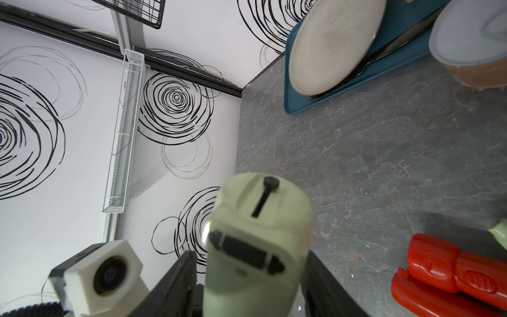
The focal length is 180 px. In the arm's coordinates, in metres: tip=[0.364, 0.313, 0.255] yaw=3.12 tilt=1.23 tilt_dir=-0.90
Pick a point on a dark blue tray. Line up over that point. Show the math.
Dark blue tray: pixel (404, 14)
Going straight down, the gripper lands at: (418, 244)
Gap right in the image ≈ 0.048 m (measured parallel to the ground, though from here the point appears left of the landing spot)
Gap up in the image ≈ 0.281 m
Image right, in the arm's axes = (cos(yaw), sin(yaw)) = (cos(3.12), sin(3.12)) = (-1.000, 0.022)
Image up, in the arm's axes = (-sin(yaw), cos(yaw)) = (-0.022, -1.000)
Move = gap right × image right + gap up × image up = 0.048 × (-1.000, 0.022) + 0.281 × (-0.022, -1.000) = (-0.054, -0.280) m
New position = tip + move = (0.364, 0.313) + (-0.054, -0.280) = (0.310, 0.033) m
Length of the move = √((-0.054)² + (-0.280)²) = 0.285 m
Lined up before moving (within 0.02 m)? 0.285 ≥ 0.02, so no
